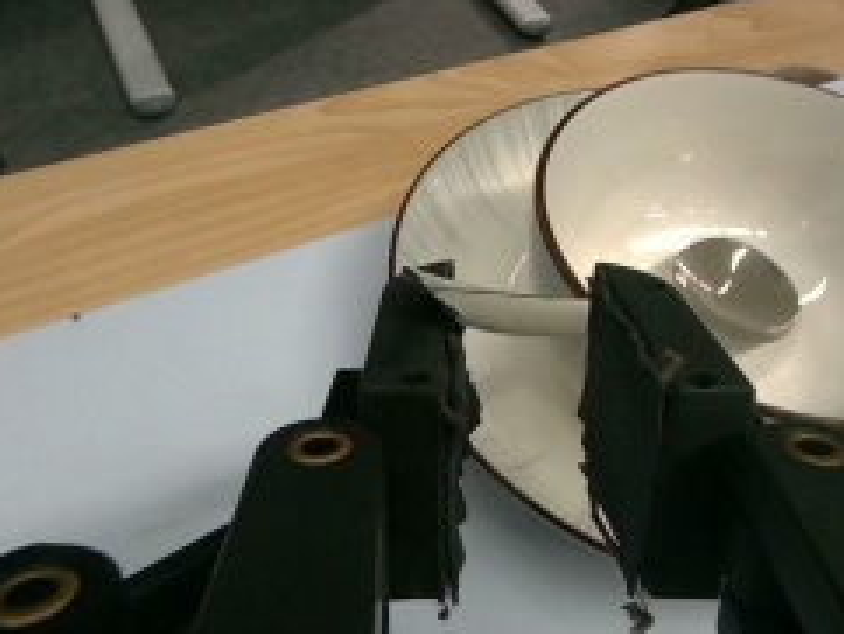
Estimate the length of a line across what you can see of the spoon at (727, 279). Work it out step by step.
Real size ≈ 3.5 cm
Opposite edges: (694, 245), (783, 335)
Size in pixels = sqrt((783 - 694)^2 + (335 - 245)^2) = 127 px
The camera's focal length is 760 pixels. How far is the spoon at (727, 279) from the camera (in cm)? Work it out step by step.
Depth = focal length * real size / size in pixels = 760 * 3.5 / 127 = 20.9 cm
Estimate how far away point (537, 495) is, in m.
0.173
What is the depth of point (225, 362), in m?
0.222
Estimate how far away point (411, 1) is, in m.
1.539
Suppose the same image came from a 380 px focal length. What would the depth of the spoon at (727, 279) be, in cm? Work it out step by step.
Depth = focal length * real size / size in pixels = 380 * 3.5 / 127 = 10.5 cm
